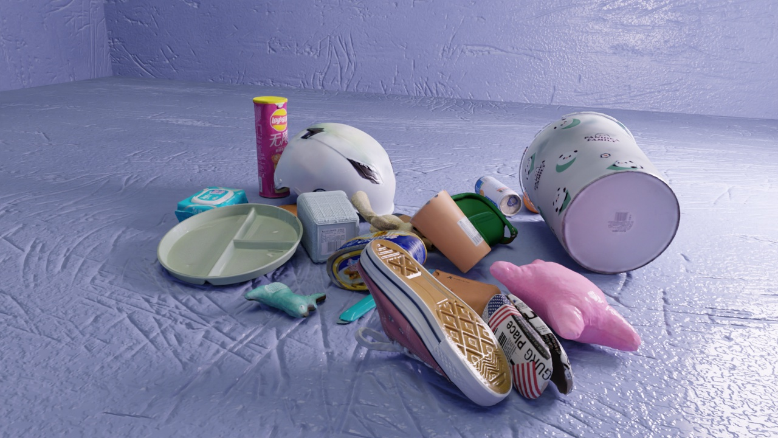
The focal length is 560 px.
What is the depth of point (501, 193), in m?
1.179
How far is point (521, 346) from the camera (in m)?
0.617
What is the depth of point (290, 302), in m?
0.751
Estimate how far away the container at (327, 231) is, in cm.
94.6
